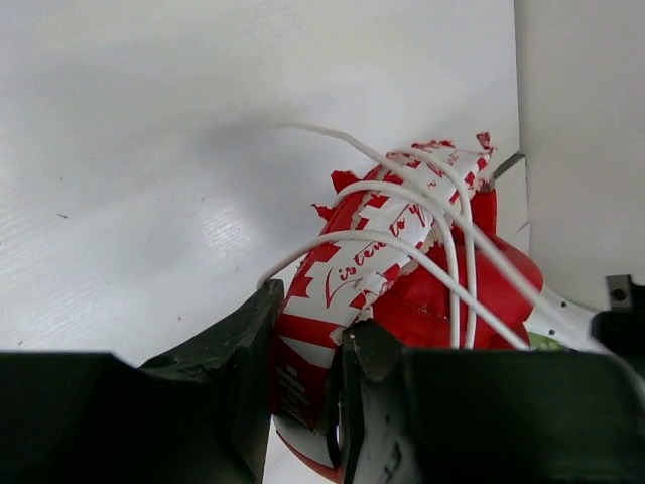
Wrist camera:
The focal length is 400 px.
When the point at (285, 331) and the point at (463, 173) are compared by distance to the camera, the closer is the point at (285, 331).
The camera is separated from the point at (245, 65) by 0.352 metres.
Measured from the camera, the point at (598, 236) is 0.671 metres away.
